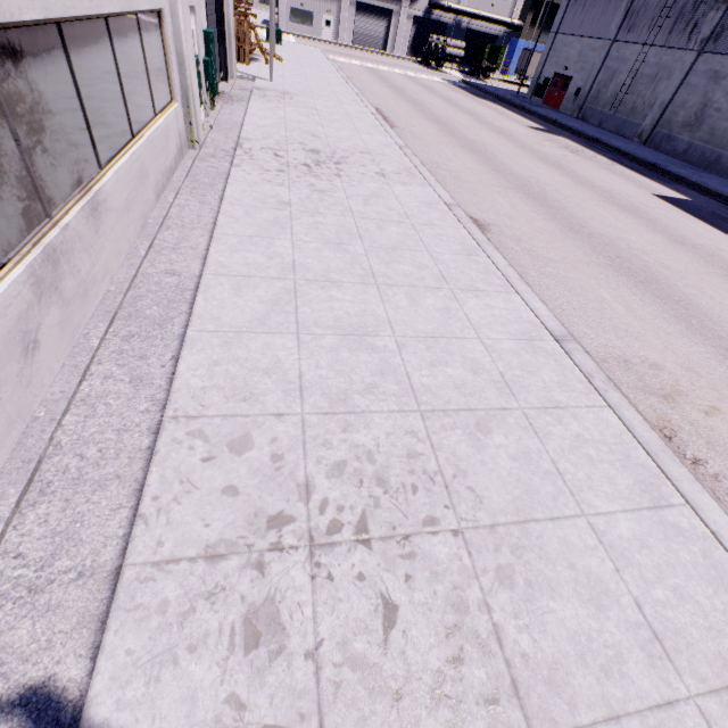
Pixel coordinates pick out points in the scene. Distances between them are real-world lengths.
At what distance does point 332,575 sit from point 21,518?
7.66ft

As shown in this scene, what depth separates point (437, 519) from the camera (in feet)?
10.1

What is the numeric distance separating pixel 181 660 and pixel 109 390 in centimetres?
252

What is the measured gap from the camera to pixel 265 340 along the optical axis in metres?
4.30

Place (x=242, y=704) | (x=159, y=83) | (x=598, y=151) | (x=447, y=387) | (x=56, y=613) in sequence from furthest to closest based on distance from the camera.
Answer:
1. (x=598, y=151)
2. (x=159, y=83)
3. (x=447, y=387)
4. (x=56, y=613)
5. (x=242, y=704)

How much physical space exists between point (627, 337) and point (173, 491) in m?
7.15

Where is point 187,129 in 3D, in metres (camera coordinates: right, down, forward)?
(-4.17, -5.54, 8.59)

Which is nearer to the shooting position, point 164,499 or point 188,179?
point 164,499

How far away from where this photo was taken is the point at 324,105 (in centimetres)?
1546

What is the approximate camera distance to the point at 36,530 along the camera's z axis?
2.64 m

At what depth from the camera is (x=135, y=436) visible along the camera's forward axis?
3.31 metres

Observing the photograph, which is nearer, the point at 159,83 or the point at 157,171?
the point at 157,171

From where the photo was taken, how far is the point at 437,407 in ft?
13.1

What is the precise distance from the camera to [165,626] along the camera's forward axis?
7.45 feet

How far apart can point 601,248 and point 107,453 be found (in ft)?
36.1

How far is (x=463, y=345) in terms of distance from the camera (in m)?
4.90

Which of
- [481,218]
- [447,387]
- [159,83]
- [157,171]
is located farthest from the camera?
[481,218]

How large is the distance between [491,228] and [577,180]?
870cm

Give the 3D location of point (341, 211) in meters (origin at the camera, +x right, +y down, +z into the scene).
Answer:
(-0.46, -3.16, 7.51)

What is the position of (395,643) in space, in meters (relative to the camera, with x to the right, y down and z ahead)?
(0.21, 1.85, 2.41)

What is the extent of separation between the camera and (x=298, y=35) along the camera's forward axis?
4738 cm

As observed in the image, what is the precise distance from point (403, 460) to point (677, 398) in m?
4.61

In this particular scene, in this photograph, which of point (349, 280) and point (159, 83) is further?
point (159, 83)
